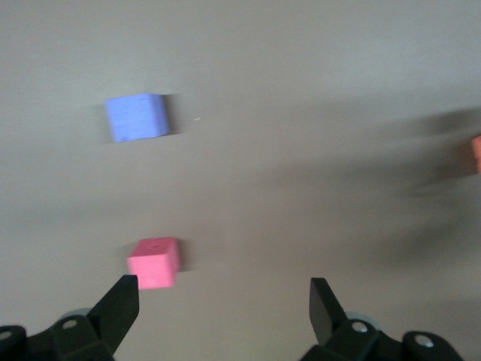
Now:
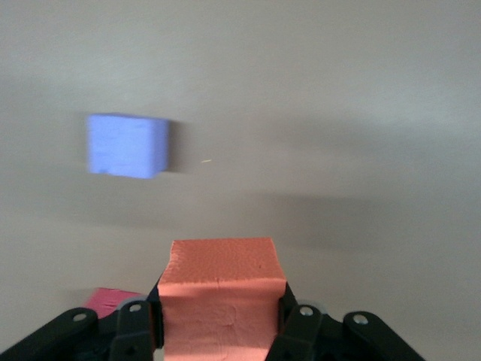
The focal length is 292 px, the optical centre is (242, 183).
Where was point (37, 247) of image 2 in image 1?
[89, 217]
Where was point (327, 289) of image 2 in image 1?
[315, 199]
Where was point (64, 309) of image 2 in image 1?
[119, 263]
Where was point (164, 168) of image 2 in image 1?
[167, 132]
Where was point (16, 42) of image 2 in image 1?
[42, 66]
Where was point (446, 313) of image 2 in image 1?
[414, 197]
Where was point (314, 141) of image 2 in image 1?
[273, 84]
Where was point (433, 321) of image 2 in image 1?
[405, 206]
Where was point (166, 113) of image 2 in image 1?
[159, 91]
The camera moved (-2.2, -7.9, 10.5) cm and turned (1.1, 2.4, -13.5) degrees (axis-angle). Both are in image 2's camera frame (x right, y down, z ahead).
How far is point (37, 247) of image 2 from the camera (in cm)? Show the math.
In image 1: (89, 217)
Lens distortion: small
With the camera's turn undone = (89, 217) rotated by (-1.1, -2.4, 13.5) degrees = (68, 184)
Shift in y = 184 - 247 = -63 px
Pixels from centre = 184 - 183 = 1 px
Depth = (focal length * move down - pixels from centre * move ahead) / shift = (292 * (-7.9) - 1 * 10.5) / (-63) = (-2306.8 - 10.5) / (-63) = -2317.3 / (-63) = 36.8 cm
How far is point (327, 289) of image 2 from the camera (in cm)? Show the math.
In image 1: (315, 199)
Lens distortion: small
With the camera's turn undone = (315, 199) rotated by (-1.1, -2.4, 13.5) degrees = (296, 219)
Shift in y = 219 - 289 = -70 px
Pixels from centre = 219 - 183 = 36 px
Depth = (focal length * move down - pixels from centre * move ahead) / shift = (292 * (-7.9) - 36 * 10.5) / (-70) = (-2306.8 - 378) / (-70) = -2684.8 / (-70) = 38.4 cm
